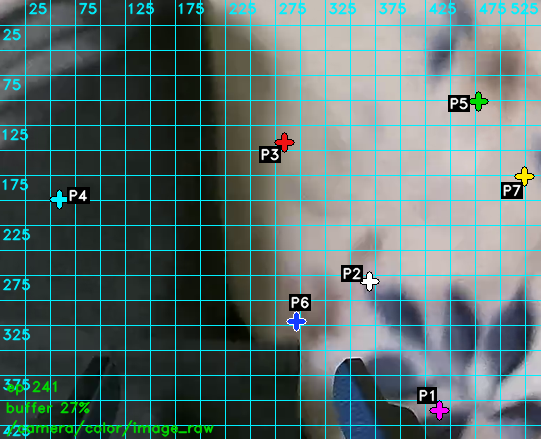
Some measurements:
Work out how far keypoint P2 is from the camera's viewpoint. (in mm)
158

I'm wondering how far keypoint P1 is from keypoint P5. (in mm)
120

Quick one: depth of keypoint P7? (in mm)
145

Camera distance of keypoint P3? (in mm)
166

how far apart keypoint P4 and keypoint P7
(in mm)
186

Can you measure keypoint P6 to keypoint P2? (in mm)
32

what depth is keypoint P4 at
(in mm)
164

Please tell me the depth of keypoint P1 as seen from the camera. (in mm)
149

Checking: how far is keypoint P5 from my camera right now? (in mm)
150

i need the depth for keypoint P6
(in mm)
164

